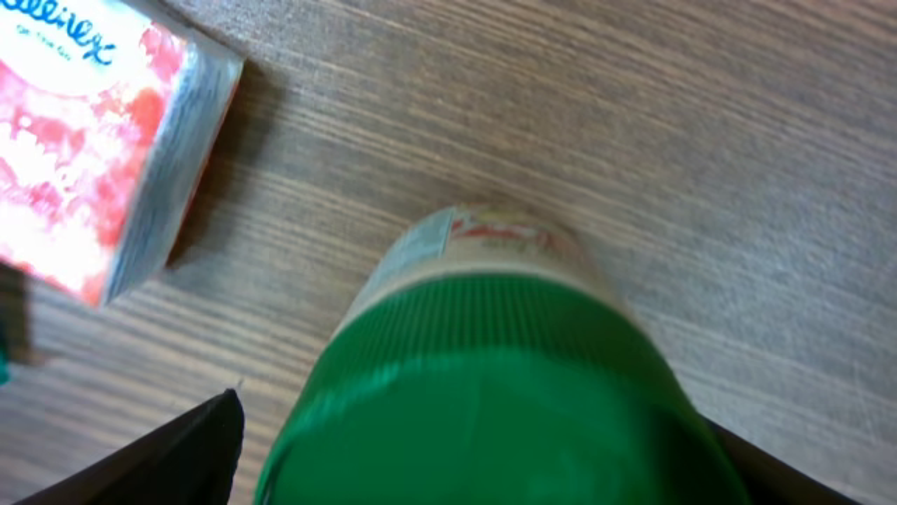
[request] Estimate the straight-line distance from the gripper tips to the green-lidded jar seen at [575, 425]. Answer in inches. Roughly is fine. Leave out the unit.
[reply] 2
